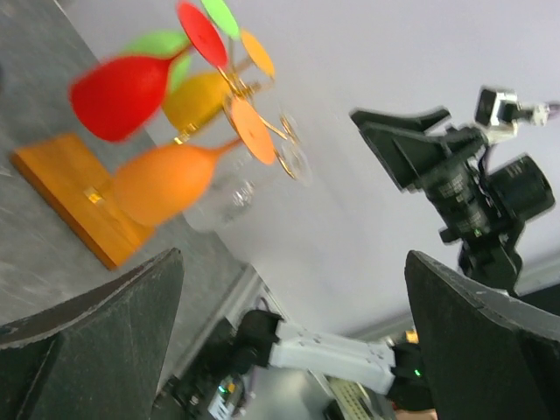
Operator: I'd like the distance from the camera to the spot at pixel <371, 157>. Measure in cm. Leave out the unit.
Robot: 78.8
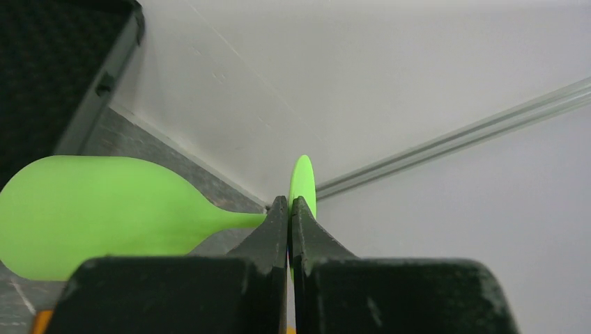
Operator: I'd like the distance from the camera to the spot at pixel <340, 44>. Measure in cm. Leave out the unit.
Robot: 45.4
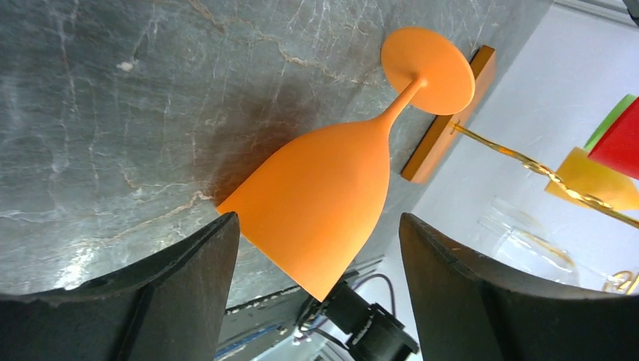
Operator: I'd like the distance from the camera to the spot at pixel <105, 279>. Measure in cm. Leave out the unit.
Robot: 7.9
